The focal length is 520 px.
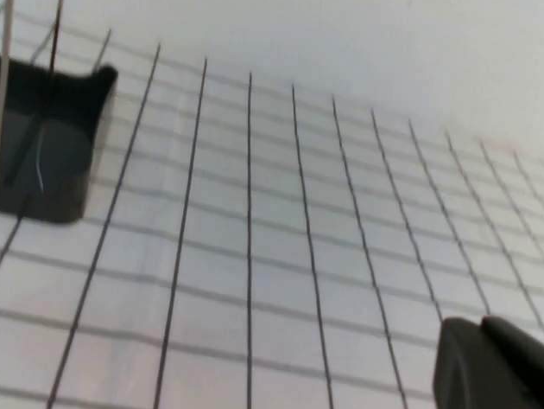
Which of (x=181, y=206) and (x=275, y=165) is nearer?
(x=181, y=206)

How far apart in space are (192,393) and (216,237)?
12.1cm

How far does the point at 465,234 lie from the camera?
0.482 metres

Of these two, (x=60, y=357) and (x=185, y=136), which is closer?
(x=60, y=357)

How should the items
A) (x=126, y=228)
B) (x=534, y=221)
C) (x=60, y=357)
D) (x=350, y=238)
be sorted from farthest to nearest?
(x=534, y=221), (x=350, y=238), (x=126, y=228), (x=60, y=357)

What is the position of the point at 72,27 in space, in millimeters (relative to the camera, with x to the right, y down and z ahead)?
(-192, -170, 510)

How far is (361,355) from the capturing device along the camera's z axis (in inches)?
13.04

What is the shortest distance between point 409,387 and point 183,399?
0.470 feet

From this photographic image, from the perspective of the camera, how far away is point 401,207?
47.9 cm

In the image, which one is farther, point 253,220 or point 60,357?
point 253,220

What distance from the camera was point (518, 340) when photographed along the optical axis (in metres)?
0.102

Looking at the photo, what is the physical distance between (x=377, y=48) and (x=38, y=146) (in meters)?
0.362

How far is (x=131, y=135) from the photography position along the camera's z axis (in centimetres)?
42.0

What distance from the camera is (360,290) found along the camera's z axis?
0.377m

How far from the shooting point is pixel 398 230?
450 mm

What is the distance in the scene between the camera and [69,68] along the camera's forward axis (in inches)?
18.13

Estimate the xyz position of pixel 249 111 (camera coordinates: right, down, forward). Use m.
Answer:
(-0.022, -0.090, 0.511)

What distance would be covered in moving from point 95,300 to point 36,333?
1.41 inches

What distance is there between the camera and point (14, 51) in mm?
451

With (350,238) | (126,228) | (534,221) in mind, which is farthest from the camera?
(534,221)

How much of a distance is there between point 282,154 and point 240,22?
15.7 cm

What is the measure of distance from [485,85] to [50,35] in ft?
1.519

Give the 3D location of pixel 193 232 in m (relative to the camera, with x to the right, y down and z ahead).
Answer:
(-0.054, 0.019, 0.362)
